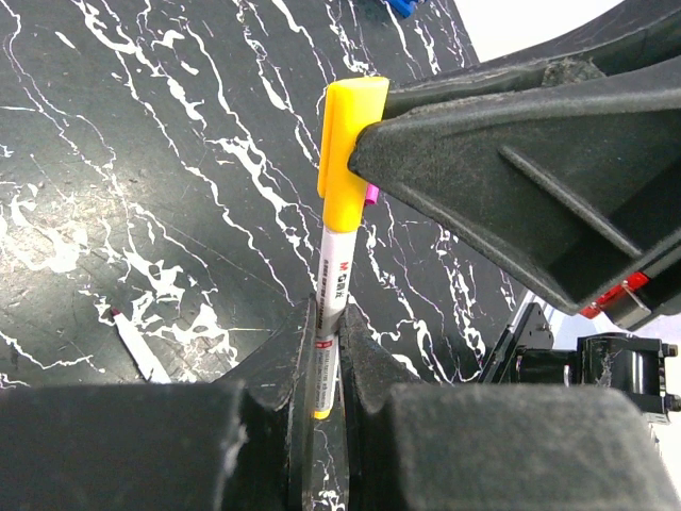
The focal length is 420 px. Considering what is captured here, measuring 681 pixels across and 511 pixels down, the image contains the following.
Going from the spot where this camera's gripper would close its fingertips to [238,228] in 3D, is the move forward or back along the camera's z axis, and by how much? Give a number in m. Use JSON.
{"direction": "forward", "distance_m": 0.127}

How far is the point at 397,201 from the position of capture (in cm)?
38.7

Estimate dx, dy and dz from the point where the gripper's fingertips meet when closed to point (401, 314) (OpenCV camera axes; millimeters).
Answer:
(63, 31, 222)

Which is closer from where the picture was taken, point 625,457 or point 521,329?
point 625,457

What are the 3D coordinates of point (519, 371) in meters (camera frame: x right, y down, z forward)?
(0.209, 0.126, 0.466)

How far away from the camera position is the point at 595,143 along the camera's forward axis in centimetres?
10.1

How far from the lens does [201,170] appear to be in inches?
10.38

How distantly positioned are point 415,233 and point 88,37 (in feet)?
0.95

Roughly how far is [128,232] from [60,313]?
53 mm

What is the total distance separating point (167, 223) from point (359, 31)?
0.27m

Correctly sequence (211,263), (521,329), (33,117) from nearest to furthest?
1. (33,117)
2. (211,263)
3. (521,329)

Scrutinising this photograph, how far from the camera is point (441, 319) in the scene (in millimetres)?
408

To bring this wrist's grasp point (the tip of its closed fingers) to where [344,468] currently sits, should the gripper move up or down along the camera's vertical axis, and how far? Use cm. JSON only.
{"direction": "down", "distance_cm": 13.6}

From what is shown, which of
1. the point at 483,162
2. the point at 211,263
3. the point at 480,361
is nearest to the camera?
the point at 483,162

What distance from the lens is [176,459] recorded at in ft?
0.11

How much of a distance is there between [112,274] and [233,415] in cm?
21.0

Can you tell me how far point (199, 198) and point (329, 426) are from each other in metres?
0.18

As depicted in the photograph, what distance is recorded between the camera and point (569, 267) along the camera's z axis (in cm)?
11.9

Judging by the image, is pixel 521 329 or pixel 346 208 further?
pixel 521 329

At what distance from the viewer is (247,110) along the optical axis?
29.2cm

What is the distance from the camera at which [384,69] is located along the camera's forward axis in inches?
15.87

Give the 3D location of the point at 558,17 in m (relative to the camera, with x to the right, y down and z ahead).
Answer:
(0.277, -0.296, 0.507)

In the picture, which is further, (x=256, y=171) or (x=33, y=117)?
(x=256, y=171)

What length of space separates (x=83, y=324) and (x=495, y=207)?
0.664 feet

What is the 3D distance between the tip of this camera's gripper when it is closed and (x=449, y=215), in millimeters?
60

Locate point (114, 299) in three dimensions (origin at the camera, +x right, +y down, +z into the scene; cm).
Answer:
(-11.6, 2.2, 22.1)

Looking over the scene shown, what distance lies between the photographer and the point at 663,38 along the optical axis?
108mm
